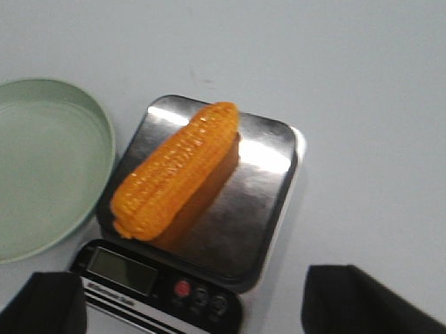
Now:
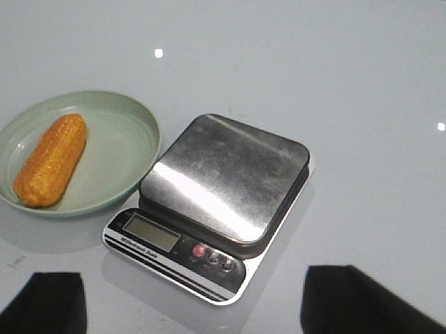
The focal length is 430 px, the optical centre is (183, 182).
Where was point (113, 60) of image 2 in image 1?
[39, 23]
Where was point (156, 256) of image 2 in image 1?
[133, 303]
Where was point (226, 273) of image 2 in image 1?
[219, 315]
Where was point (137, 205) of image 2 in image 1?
[99, 235]
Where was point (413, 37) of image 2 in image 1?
out of view
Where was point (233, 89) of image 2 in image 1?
[192, 45]
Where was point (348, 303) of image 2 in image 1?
on the gripper
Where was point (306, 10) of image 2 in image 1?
out of view
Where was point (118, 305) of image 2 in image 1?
out of view
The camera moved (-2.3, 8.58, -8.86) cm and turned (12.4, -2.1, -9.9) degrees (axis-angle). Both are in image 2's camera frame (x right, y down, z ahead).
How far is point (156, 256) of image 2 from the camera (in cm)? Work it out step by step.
Match in image 1: (133, 303)
Lens distortion: small
Without the rotation = (133, 303) rotated by (-12.4, 2.1, 9.9) degrees = (115, 400)
Disparity in y = 400 - 256 = 144 px
Pixels from centre = 400 - 182 = 218 px
Depth = (focal length * move down - pixels from centre * move ahead) / disparity = (430 * 8.58 - 218 * (-8.86)) / 144 = (3689.4 - (-1931.48)) / 144 = 5620.88 / 144 = 39.0 cm
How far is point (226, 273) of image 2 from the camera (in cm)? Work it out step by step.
Match in image 1: (219, 315)
Lens distortion: small
Without the rotation = (219, 315) rotated by (-12.4, 2.1, 9.9) degrees = (205, 433)
Disparity in y = 433 - 273 = 160 px
Pixels from centre = 433 - 182 = 251 px
Depth = (focal length * move down - pixels from centre * move ahead) / disparity = (430 * 8.58 - 251 * (-8.86)) / 160 = (3689.4 - (-2223.86)) / 160 = 5913.26 / 160 = 37.0 cm
